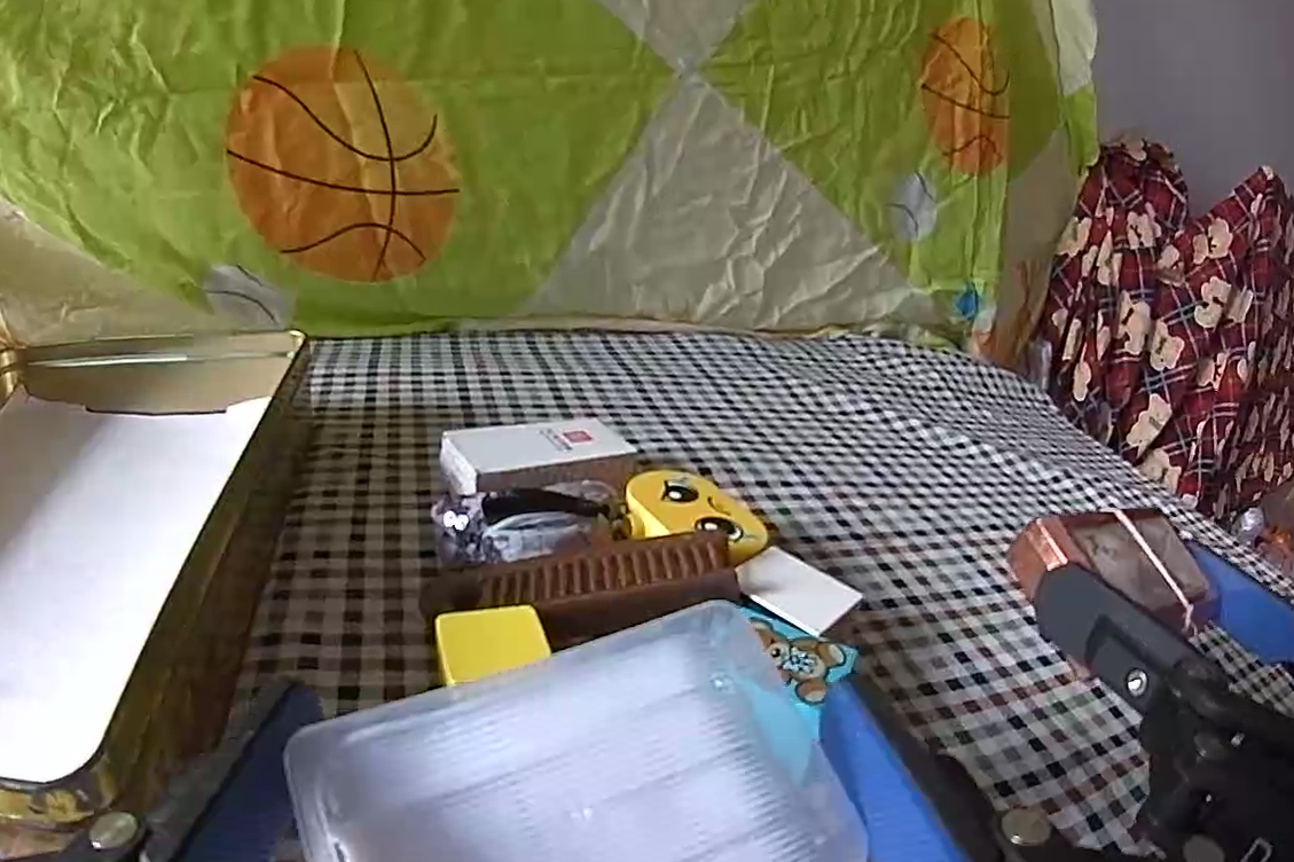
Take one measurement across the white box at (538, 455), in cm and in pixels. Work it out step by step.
True size ≈ 8.4 cm
Opposite edges: (439, 459), (636, 453)
Apparent size = √((636 - 439)² + (459 - 453)²) = 197 px
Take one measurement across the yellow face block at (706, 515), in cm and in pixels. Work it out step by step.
True size ≈ 5.3 cm
Opposite edges: (625, 493), (767, 532)
Apparent size = √((767 - 625)² + (532 - 493)²) = 147 px
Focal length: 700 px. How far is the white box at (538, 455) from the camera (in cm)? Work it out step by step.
Distance from the camera = focal length × true size / apparent size = 700 × 8.4 / 197 = 29.8 cm
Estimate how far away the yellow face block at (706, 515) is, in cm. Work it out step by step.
Distance from the camera = focal length × true size / apparent size = 700 × 5.3 / 147 = 25.2 cm
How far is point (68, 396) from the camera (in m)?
0.323
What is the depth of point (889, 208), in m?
0.536
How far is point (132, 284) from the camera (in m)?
0.399
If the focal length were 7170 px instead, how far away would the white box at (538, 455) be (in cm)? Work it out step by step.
Distance from the camera = focal length × true size / apparent size = 7170 × 8.4 / 197 = 305.7 cm
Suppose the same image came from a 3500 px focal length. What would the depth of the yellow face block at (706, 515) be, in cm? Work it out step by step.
Distance from the camera = focal length × true size / apparent size = 3500 × 5.3 / 147 = 126.2 cm
